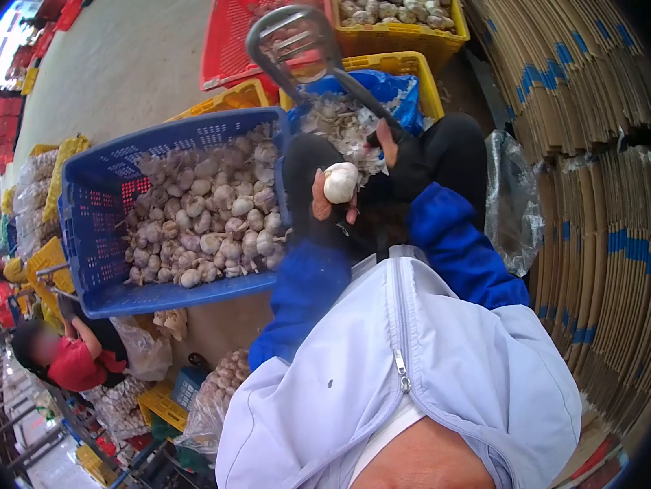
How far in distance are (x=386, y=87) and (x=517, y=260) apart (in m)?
0.464

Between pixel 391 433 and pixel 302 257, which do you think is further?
pixel 302 257

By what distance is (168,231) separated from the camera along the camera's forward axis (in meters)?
0.566

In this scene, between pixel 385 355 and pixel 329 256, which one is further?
pixel 329 256

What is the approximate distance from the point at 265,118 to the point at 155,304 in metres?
0.490

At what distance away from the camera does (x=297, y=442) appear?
15.1 cm

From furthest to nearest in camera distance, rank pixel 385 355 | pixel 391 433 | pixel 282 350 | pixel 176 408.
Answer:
pixel 176 408 > pixel 282 350 > pixel 385 355 > pixel 391 433

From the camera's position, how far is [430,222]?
317 mm

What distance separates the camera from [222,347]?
3.798 ft

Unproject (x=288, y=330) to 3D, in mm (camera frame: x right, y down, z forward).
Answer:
(-55, 128, 357)

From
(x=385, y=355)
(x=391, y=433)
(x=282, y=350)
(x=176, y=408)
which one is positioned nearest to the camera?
(x=391, y=433)

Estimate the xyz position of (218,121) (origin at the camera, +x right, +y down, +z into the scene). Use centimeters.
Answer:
(-23.9, -27.7, 47.6)

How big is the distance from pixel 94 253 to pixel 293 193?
1.750 feet

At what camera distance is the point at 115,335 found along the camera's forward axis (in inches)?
34.81

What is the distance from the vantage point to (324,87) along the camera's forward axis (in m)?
0.496

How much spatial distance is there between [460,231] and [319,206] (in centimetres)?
19.9

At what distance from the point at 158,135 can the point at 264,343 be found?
50.6 centimetres

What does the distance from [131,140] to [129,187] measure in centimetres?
31.1

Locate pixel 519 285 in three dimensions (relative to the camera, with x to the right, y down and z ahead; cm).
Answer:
(27.7, 5.8, 27.2)

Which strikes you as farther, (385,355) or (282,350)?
(282,350)

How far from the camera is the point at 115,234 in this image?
55.8cm

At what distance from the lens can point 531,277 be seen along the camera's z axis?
63.8cm

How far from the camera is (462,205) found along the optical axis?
1.034 feet
